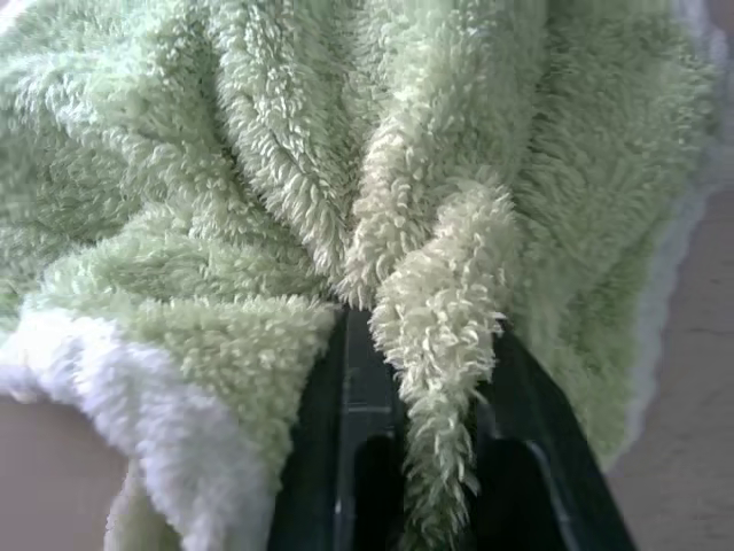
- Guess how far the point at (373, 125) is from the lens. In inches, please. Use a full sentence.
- Relative to the camera, the point at (373, 125) sits at a depth of 3.4 in.
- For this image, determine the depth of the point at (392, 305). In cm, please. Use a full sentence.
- Measured from the camera, the point at (392, 305) is 6.7 cm away.
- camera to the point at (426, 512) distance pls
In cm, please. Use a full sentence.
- The point at (426, 512) has a depth from the camera of 6.3 cm.
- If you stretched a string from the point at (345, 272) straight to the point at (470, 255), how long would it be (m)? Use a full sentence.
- The distance separating the point at (345, 272) and the point at (470, 255) is roughly 0.023 m.
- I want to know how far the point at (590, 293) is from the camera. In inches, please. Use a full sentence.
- The point at (590, 293) lies at roughly 4.6 in from the camera.
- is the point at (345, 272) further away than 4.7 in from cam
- no
